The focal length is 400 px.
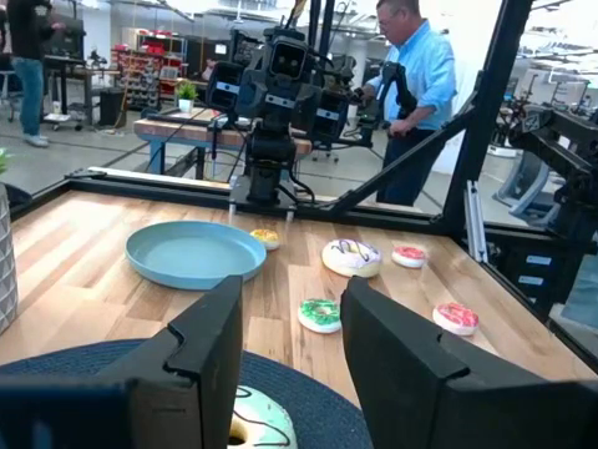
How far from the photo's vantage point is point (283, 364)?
1.192 ft

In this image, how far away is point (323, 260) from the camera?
60.5 cm

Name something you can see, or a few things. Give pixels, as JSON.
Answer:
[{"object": "blue shirt", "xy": [416, 86]}]

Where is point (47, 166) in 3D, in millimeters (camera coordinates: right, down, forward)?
(-2167, -500, 3284)

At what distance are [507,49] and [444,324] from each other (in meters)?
0.521

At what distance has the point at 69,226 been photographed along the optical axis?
0.583 meters

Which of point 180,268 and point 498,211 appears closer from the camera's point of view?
point 180,268

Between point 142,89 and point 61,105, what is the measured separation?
104.7cm

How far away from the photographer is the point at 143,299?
1.419 ft

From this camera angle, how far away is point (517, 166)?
3.668 meters

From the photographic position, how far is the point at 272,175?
0.751 metres

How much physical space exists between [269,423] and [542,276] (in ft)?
2.643

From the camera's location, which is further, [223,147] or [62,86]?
[62,86]

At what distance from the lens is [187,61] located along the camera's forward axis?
435.9 cm

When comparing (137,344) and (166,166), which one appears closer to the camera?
(137,344)

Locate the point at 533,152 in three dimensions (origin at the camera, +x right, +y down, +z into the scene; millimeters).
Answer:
(514, -158, 936)

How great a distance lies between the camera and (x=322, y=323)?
0.433m

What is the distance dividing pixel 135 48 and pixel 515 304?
15.844ft
